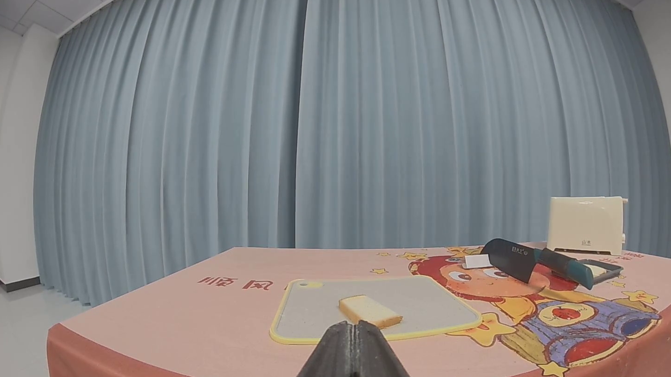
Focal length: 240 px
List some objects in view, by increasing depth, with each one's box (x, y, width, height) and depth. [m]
bread slice: [339, 295, 64, 34], 0.290 m
grey cutting board: [271, 275, 210, 69], 0.318 m

